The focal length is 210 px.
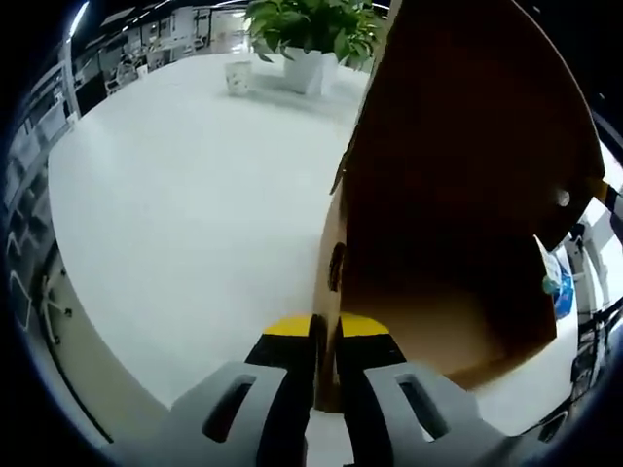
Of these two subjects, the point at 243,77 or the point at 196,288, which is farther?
the point at 243,77

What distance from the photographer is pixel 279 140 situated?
310 mm

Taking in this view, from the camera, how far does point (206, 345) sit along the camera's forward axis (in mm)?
135

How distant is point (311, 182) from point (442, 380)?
25.0 cm

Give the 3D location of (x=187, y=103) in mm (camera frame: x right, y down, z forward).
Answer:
(-336, -308, 375)

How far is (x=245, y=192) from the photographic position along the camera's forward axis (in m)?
0.24

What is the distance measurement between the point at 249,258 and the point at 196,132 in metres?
0.28

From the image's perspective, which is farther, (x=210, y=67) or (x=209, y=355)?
(x=210, y=67)

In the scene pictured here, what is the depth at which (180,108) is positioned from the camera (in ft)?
1.17

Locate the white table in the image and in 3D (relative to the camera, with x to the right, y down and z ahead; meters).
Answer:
[185, 195], at (-0.170, -0.038, 0.219)

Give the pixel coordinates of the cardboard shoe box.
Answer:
(443, 321)

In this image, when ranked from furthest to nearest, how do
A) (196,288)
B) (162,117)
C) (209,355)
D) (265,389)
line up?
(162,117)
(196,288)
(209,355)
(265,389)

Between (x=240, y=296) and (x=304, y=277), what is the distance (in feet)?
0.20

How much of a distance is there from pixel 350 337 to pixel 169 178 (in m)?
0.30

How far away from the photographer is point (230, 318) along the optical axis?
155 millimetres

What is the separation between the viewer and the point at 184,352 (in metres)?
0.13

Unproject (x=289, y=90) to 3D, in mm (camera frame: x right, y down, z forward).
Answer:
(-80, -352, 456)

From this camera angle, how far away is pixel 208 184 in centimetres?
23.5

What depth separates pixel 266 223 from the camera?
8.55 inches
